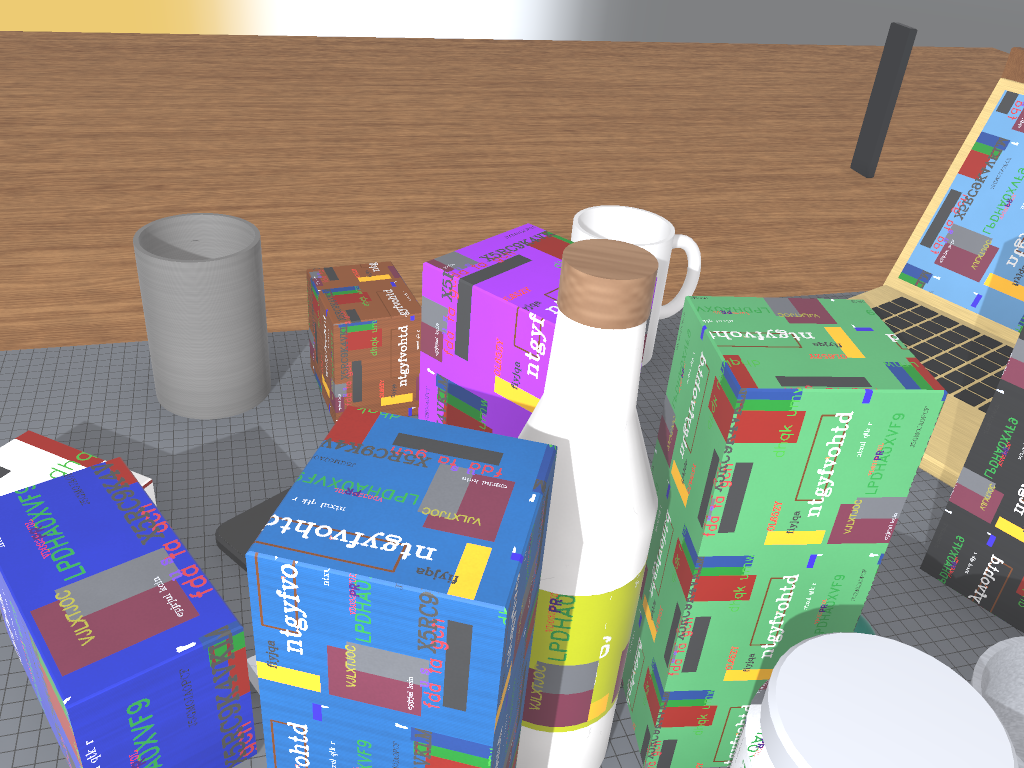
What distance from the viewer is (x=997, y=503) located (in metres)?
0.476

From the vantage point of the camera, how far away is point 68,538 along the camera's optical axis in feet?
1.252

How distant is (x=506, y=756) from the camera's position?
31.6 centimetres

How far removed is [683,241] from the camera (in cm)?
67.9

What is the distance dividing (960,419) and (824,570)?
14.02 inches

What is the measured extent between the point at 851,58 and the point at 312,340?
17.588 ft

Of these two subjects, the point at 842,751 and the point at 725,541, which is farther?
the point at 725,541

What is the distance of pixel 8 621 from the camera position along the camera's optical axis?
40.9cm

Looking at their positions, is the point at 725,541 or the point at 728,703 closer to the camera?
the point at 725,541

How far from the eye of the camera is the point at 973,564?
0.497 metres

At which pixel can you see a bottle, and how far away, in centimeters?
(590, 504), 31.0 centimeters

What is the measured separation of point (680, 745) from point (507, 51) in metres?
4.712

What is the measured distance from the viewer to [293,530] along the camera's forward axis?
24.7cm

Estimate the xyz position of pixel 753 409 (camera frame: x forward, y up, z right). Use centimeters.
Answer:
(29.9, -0.8, 7.8)

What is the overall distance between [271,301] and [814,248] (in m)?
1.641

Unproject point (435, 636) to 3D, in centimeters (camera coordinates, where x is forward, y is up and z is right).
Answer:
(24.0, -6.6, -2.0)

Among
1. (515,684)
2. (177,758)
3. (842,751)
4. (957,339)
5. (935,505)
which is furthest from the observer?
(957,339)

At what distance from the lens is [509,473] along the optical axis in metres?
0.276
